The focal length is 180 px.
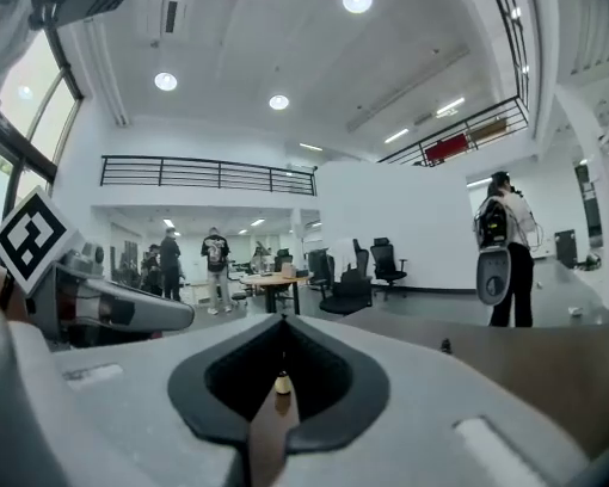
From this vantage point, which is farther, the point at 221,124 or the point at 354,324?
the point at 221,124

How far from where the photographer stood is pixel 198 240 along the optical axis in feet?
21.624

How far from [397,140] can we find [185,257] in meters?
10.408

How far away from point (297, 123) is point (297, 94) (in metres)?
1.232

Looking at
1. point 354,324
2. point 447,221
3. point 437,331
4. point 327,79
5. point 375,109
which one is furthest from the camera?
point 375,109

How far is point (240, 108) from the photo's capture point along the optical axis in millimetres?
4403

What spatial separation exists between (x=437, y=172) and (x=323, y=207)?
10.311ft

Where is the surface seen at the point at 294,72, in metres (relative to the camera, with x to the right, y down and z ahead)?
(-0.172, -4.617, 3.676)

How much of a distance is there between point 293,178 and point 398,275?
422.5cm

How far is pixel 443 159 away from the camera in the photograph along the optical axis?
13.280 ft

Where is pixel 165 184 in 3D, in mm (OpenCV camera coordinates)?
(-3318, -1382, 3450)

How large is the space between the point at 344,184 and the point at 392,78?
157.22 inches

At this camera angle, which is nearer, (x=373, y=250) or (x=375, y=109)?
(x=373, y=250)

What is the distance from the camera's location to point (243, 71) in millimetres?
3285

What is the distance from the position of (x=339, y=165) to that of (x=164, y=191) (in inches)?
178.04

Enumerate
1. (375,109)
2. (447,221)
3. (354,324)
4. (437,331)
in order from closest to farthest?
(437,331) < (354,324) < (447,221) < (375,109)

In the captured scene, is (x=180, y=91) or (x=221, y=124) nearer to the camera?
(x=180, y=91)

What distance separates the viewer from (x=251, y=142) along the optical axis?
4.896m

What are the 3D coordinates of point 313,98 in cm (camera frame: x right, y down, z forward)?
(38.3, -466.7, 481.3)

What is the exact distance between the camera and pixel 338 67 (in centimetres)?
371.3

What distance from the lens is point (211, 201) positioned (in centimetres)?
395.0

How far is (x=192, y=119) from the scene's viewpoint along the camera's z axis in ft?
12.743

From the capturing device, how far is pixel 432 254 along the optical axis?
9.983ft
